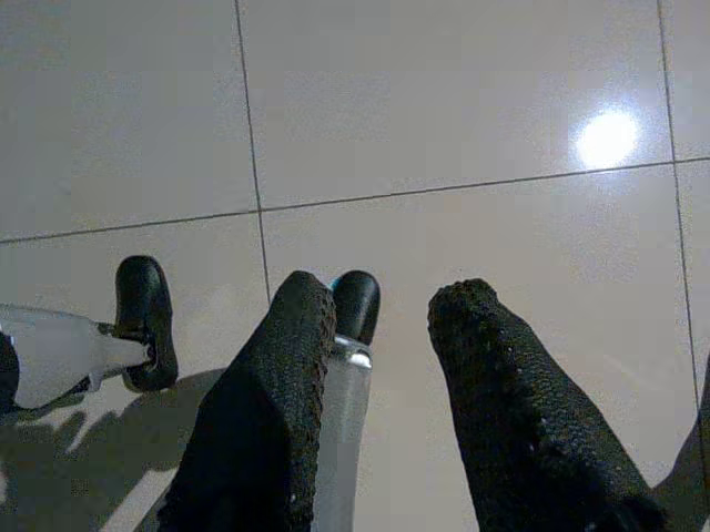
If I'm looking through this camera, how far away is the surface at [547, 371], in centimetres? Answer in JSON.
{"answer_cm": 6.8}

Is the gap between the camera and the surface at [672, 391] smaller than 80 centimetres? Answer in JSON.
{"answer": true}

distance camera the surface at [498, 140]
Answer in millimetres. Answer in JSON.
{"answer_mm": 619}

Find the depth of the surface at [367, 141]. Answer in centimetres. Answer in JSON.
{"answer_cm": 62.0}

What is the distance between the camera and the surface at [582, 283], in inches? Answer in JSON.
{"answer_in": 24.5}

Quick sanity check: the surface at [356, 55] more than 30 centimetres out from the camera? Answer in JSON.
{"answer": true}

